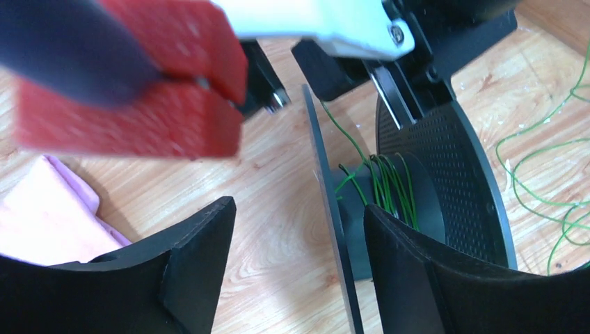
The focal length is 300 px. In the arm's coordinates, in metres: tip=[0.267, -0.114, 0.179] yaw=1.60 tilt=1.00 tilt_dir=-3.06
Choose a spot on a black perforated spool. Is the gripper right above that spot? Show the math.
Black perforated spool: pixel (439, 139)
Where the gripper would land: (311, 208)
Gap right in the picture ≈ 0.072 m
Gap up in the picture ≈ 0.036 m
Picture right, in the arm's axes = (cos(yaw), sin(yaw)) = (cos(1.60), sin(1.60)) = (-0.029, 1.000)
Picture up, in the arm's axes = (-sin(yaw), cos(yaw)) = (-1.000, -0.029)
Move = gap right · picture right + gap up · picture up = 0.072 · (-0.029, 1.000) + 0.036 · (-1.000, -0.029) = (-0.038, 0.071) m
Goal = tip + move = (0.267, -0.114) + (-0.038, 0.071) = (0.229, -0.043) m
Distance to move = √((-0.038)² + 0.071²) = 0.081 m
Lined up (within 0.02 m)? 0.081 ≥ 0.02, so no
